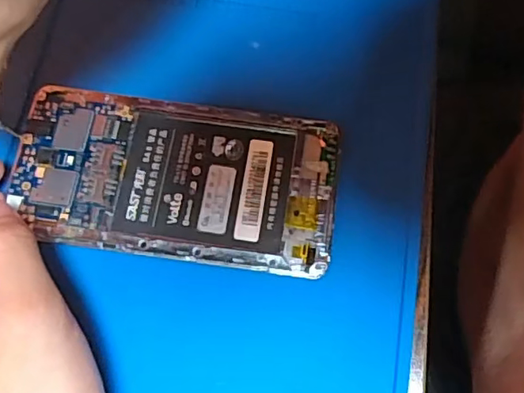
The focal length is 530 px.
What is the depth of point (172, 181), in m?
0.23
